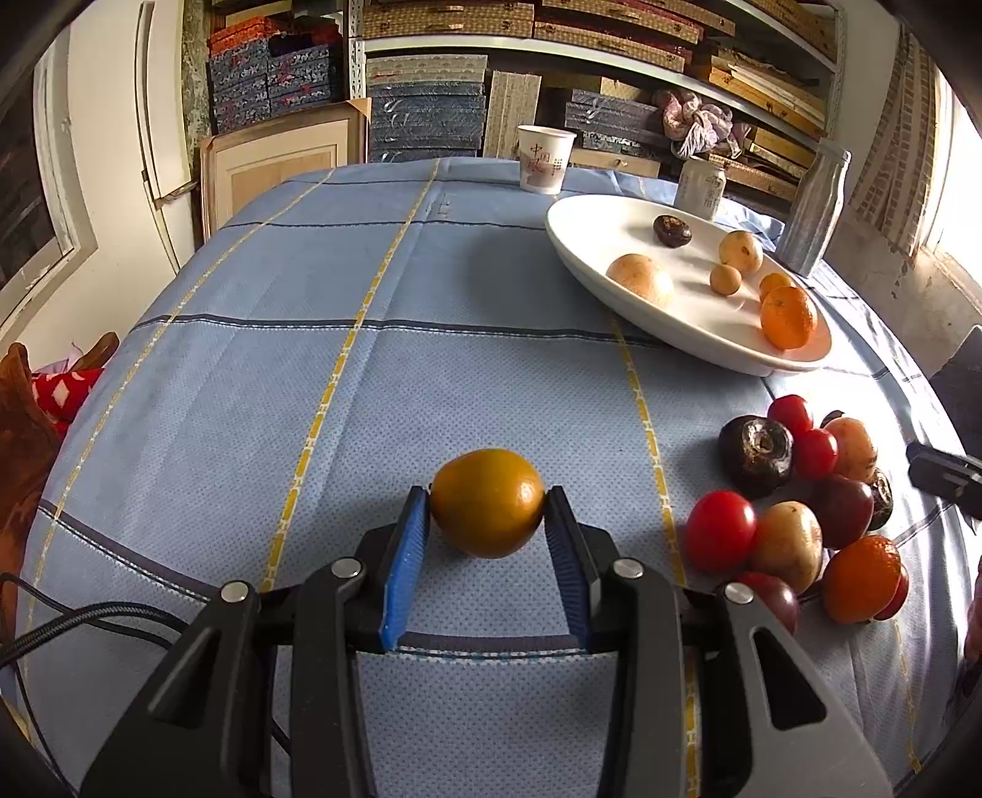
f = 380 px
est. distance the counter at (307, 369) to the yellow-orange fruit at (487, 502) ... 132 millimeters.
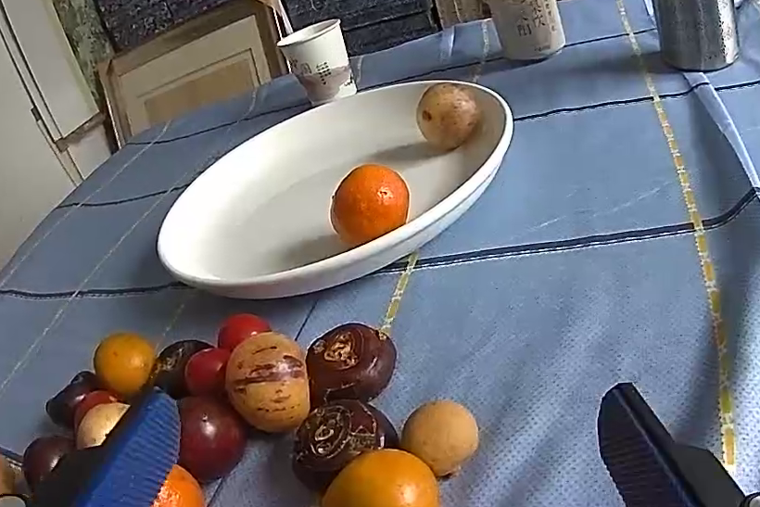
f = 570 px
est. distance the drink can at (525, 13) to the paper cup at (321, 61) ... 219 millimeters.
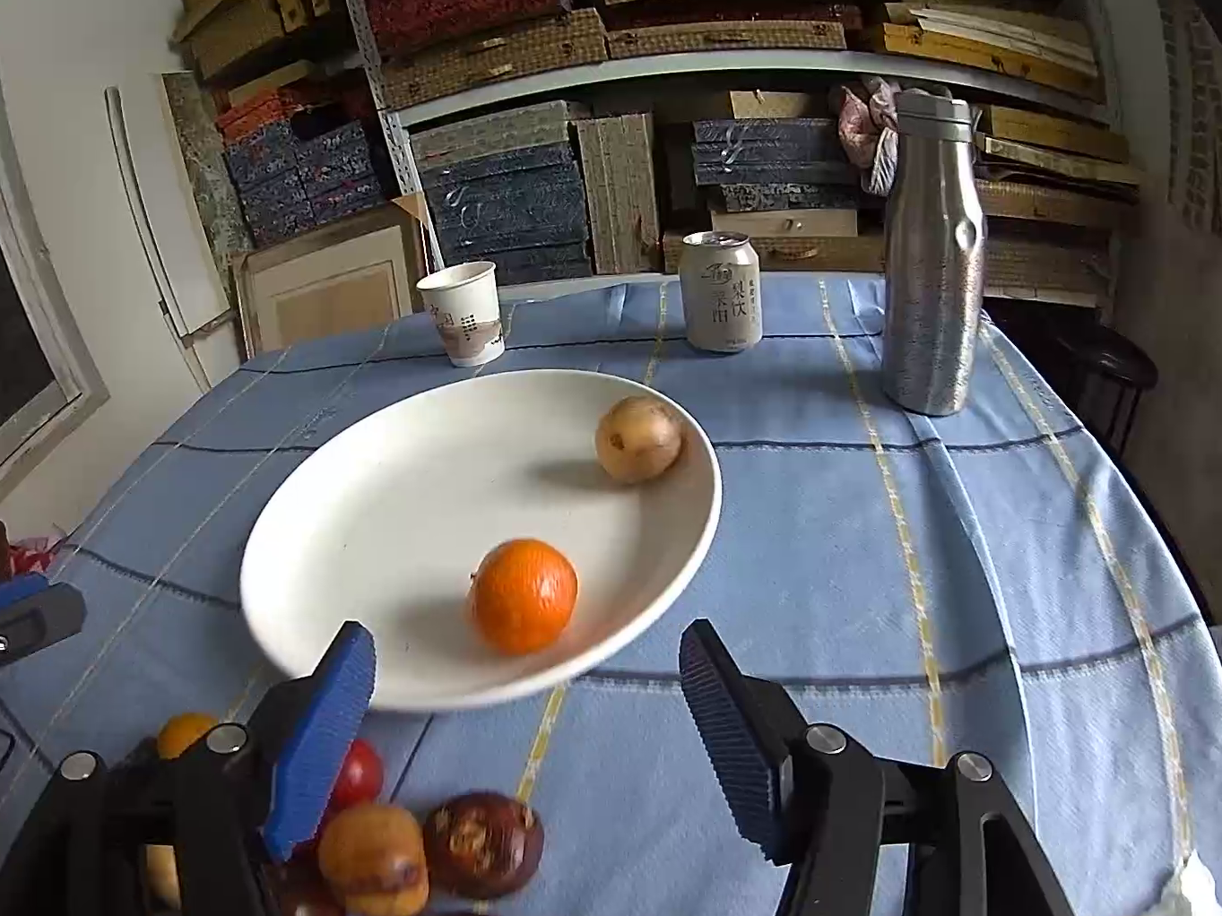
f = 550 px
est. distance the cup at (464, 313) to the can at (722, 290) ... 218 millimeters.
